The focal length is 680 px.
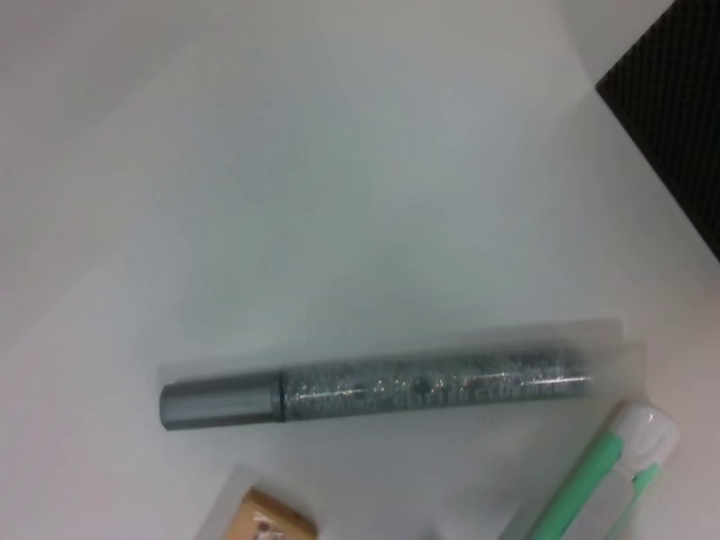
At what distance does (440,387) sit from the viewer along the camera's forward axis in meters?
0.182

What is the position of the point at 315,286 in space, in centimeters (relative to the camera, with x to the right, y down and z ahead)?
(-1.5, 0.4, 19.4)

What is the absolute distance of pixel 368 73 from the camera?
0.200 meters

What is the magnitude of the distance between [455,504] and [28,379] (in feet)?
0.406

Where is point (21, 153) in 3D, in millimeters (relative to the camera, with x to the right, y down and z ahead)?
(-99, -34, 198)

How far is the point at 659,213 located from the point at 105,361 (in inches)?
6.40

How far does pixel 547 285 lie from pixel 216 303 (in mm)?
94

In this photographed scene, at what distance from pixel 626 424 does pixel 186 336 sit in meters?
0.123

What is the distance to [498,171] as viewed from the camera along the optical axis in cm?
19.7

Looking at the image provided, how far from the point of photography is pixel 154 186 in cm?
19.7

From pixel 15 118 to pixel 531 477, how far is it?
0.587 ft

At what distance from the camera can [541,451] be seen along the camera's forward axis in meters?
0.190

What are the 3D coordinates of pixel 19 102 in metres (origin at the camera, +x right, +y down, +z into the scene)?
(-0.101, -0.049, 0.199)

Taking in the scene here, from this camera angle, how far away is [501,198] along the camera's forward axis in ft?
0.645

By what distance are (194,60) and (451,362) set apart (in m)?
0.115

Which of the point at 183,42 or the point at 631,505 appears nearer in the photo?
the point at 631,505

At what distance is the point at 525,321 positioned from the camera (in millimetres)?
193

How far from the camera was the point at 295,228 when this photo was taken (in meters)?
0.196

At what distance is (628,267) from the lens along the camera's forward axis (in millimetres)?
195
